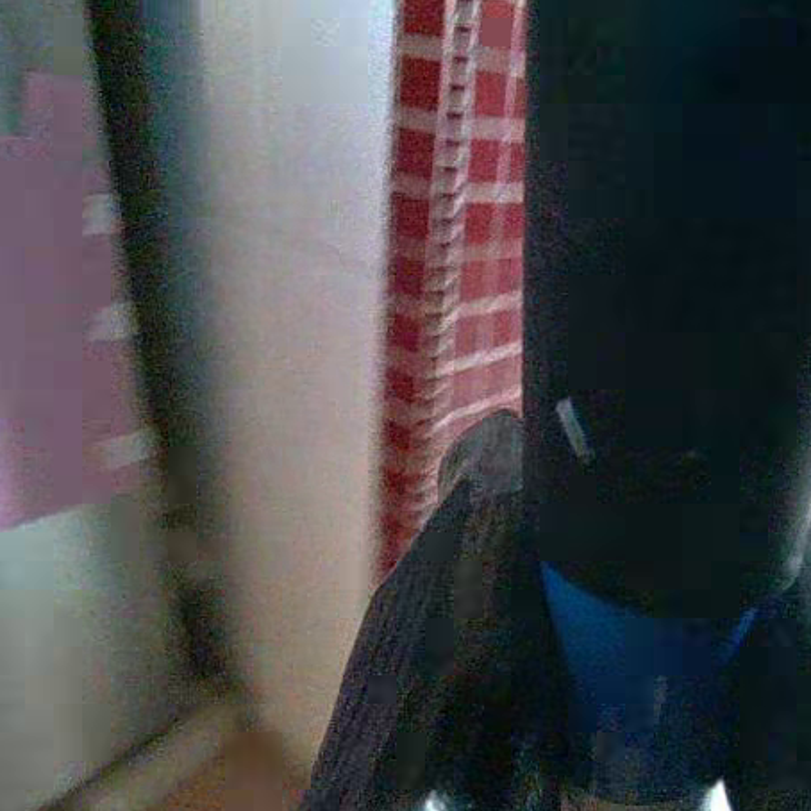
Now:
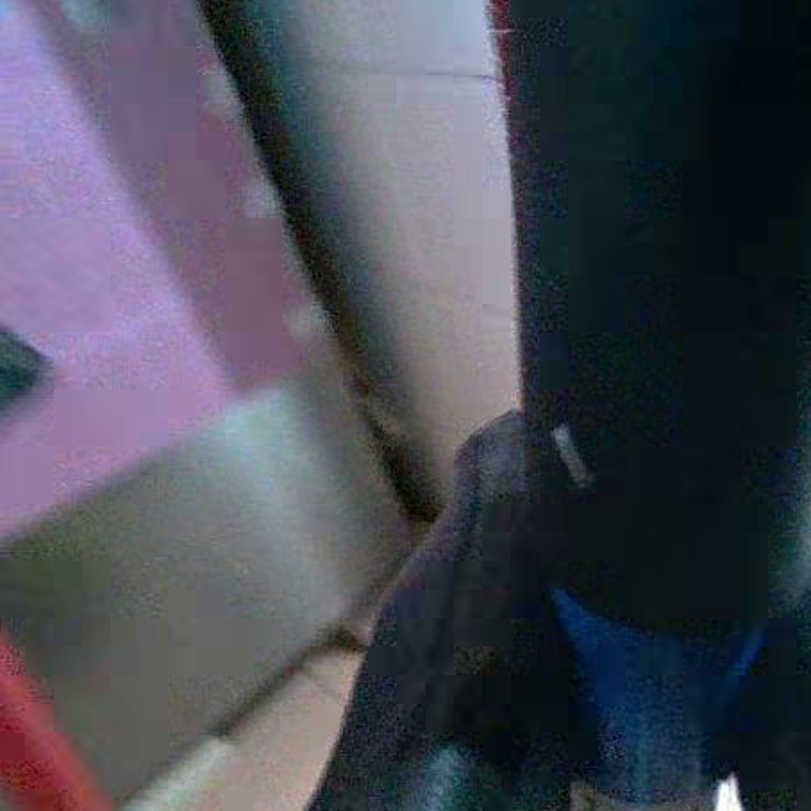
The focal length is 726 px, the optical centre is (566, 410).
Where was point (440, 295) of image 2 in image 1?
[282, 452]
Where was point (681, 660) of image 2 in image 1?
on the gripper
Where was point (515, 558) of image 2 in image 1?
on the gripper
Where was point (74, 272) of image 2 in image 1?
out of view
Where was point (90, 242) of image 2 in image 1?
out of view
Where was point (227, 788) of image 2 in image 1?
out of view
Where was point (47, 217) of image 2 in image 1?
out of view
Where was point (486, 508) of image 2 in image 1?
on the gripper
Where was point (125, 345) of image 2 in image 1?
out of view
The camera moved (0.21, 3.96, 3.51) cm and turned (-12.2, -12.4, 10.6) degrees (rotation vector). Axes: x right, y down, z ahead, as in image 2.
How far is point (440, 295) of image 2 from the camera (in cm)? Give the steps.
Same point in image 1: (282, 452)
Lens distortion: small
Without the rotation = (282, 452) rotated by (12.2, 12.4, -10.6) degrees = (448, 334)
Shift in y = 334 - 295 = 39 px
Pixels from centre = 334 - 410 = -76 px
Depth = (focal length × move down - pixels from centre × move ahead) / shift = (726 × 3.96 - (-76) × 3.51) / 39 = (2874.96 - (-266.76)) / 39 = 3141.72 / 39 = 80.6 cm
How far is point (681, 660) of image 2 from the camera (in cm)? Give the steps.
Same point in image 1: it moves with the camera, so can't triangulate
Depth by eye ≈ 6.1 cm
